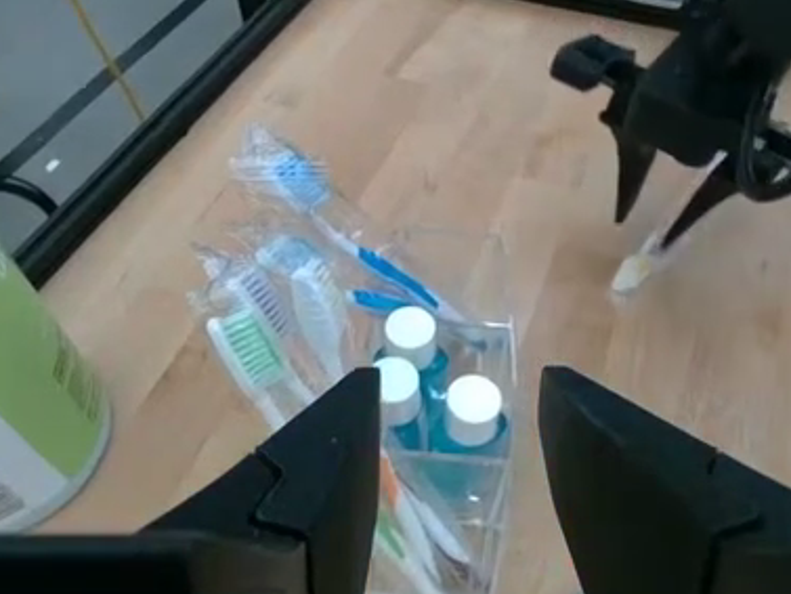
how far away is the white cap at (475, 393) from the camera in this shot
273 mm
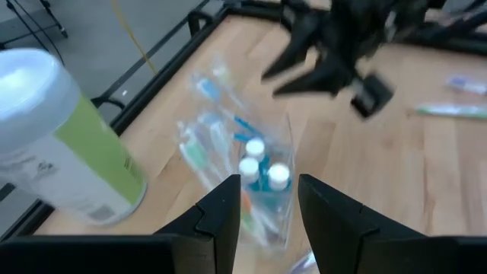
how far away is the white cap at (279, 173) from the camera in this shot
267 mm
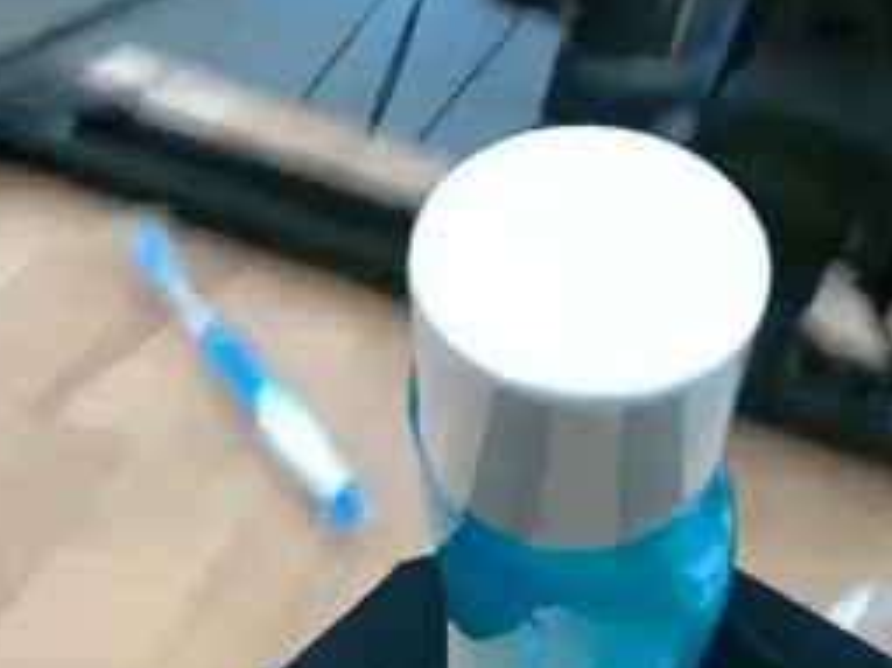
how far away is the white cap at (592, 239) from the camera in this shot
70 mm
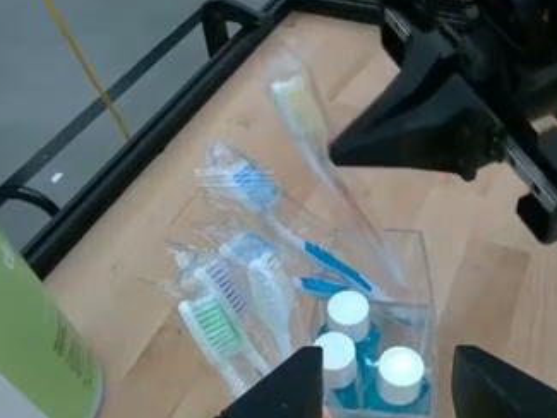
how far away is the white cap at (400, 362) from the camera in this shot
273 mm
